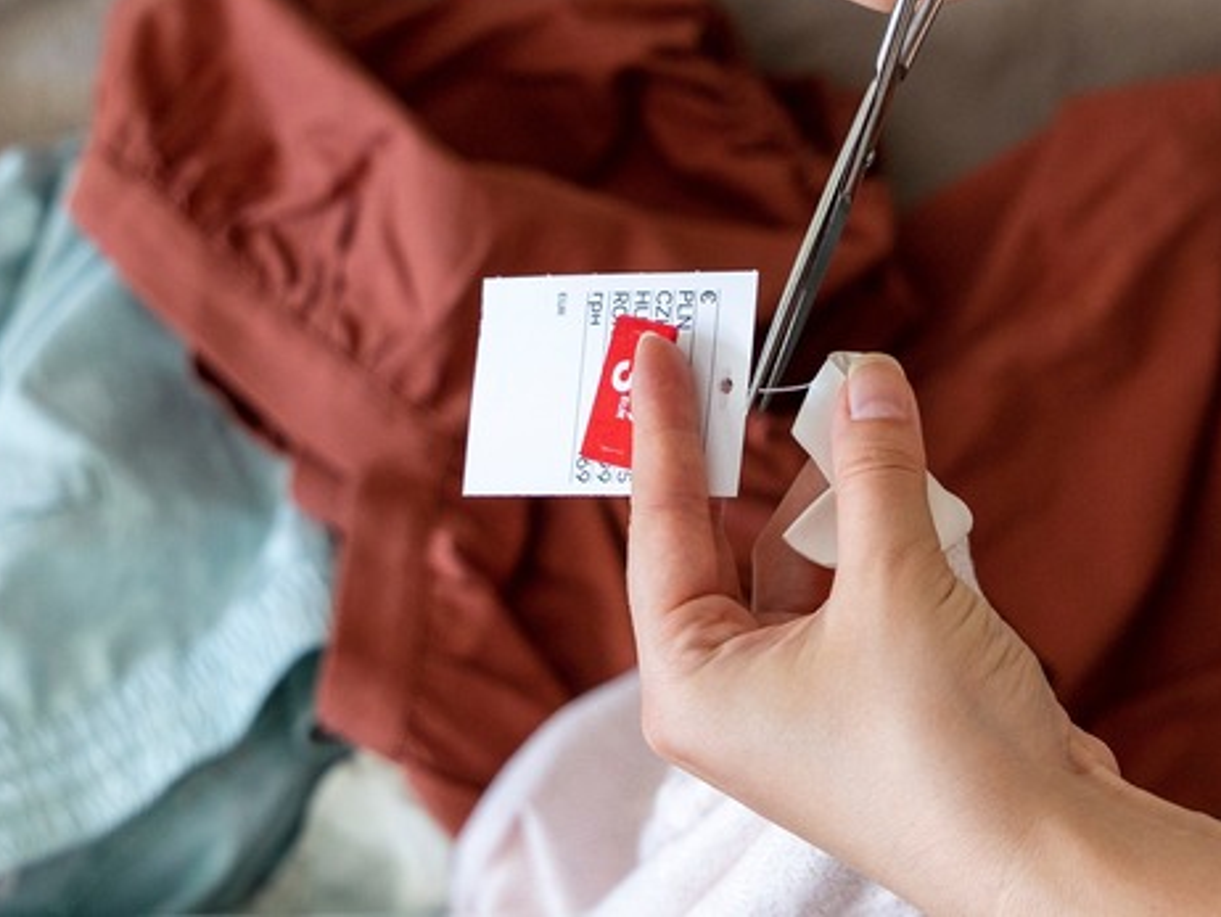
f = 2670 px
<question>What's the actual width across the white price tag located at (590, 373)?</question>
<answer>4.4 cm</answer>
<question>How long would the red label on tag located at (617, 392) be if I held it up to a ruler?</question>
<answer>2.8 cm</answer>
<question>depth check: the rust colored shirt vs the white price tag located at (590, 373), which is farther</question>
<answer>the rust colored shirt</answer>
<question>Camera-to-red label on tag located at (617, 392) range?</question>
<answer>50.8 cm</answer>
